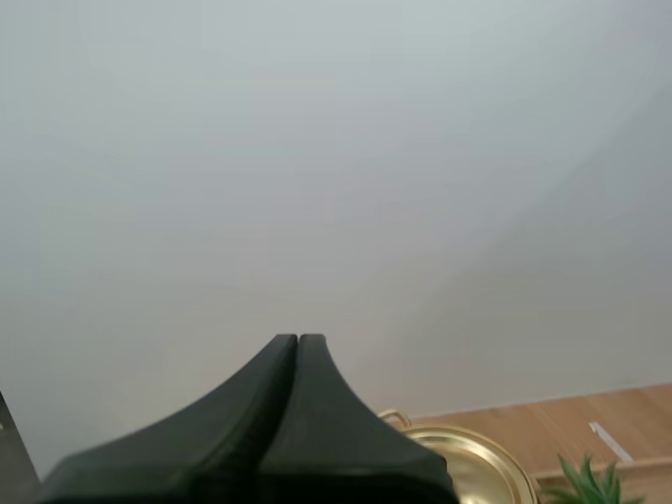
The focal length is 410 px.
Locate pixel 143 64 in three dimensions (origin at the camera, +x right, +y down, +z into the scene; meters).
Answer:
(-0.218, -0.203, 0.440)

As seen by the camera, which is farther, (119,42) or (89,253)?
(89,253)

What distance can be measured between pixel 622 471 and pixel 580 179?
0.332m

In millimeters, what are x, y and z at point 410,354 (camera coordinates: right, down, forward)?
(92, 143, 562)

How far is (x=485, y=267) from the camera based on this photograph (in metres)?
0.532

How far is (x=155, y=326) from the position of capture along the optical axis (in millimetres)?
538

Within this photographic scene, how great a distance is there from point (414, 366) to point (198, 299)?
12.00 inches

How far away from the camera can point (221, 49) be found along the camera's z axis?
44.0 cm

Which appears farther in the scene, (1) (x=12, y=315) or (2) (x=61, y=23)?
(1) (x=12, y=315)

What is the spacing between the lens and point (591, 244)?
52.7 cm

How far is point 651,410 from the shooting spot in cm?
53.5

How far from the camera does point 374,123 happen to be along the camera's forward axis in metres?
0.474

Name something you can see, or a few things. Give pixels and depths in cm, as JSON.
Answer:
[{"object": "wooden table", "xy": [530, 422], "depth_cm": 54.5}]

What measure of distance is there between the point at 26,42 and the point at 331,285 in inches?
16.83

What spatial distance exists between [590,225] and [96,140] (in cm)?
61.0

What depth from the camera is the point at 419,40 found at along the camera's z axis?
44.8 cm

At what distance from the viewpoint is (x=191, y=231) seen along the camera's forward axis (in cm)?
50.2
